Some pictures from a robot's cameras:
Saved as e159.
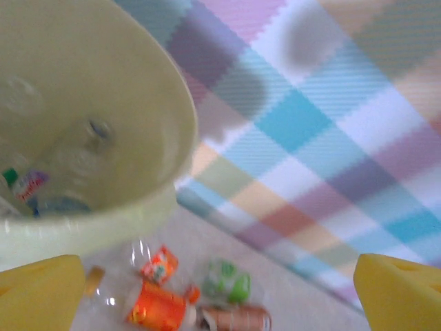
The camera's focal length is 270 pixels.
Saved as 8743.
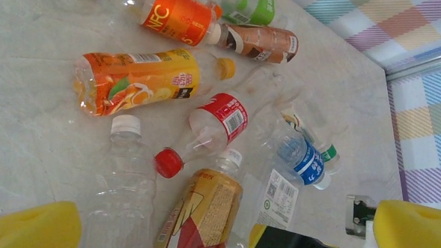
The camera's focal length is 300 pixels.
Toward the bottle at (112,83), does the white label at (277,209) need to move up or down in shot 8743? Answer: up
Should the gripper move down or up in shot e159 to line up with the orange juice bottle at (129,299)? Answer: down
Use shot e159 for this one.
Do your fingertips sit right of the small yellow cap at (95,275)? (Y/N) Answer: Y
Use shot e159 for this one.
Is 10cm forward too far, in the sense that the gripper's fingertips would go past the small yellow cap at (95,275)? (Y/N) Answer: N
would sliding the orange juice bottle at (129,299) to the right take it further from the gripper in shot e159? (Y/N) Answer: N
